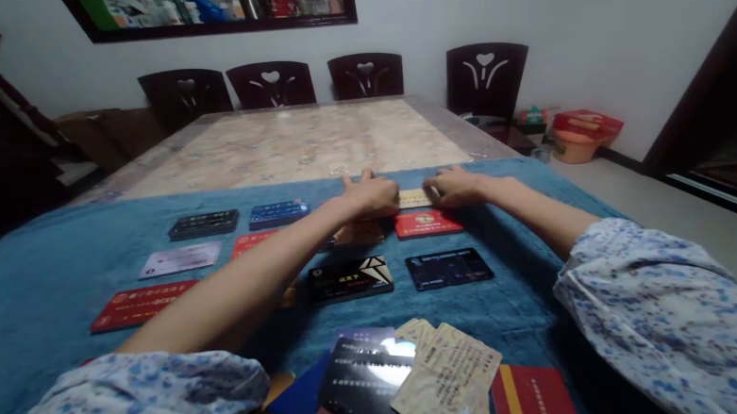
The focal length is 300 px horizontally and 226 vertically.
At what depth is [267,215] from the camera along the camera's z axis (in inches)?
17.93

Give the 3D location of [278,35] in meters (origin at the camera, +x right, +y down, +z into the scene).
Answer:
(-0.470, -1.183, 1.437)

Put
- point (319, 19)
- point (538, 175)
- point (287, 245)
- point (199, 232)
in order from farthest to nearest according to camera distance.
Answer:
point (319, 19) → point (538, 175) → point (199, 232) → point (287, 245)

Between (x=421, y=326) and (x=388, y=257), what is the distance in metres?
0.105

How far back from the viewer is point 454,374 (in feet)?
0.793

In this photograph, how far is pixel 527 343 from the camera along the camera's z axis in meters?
0.264

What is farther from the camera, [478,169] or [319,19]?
[319,19]

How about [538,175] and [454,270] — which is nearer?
[454,270]

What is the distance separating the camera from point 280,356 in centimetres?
27.8

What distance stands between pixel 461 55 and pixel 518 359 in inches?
69.21

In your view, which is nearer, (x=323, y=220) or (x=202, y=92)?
(x=323, y=220)

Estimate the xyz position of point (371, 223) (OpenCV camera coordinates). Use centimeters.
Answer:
(0.5, 2.9, 41.3)

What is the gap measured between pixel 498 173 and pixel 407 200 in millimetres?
194

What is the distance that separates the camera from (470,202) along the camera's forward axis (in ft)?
1.195

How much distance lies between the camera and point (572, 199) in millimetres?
435

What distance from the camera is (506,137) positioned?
67.06 inches

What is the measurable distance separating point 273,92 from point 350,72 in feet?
1.480

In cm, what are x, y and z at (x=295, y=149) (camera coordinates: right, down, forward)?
(-18.4, -19.4, 74.3)

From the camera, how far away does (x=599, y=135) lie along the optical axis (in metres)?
1.745

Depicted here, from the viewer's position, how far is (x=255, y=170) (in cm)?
66.3

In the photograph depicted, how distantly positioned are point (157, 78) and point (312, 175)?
5.255 ft

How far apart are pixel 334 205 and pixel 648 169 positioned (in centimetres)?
222.1

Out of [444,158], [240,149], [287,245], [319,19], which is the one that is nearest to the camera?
[287,245]
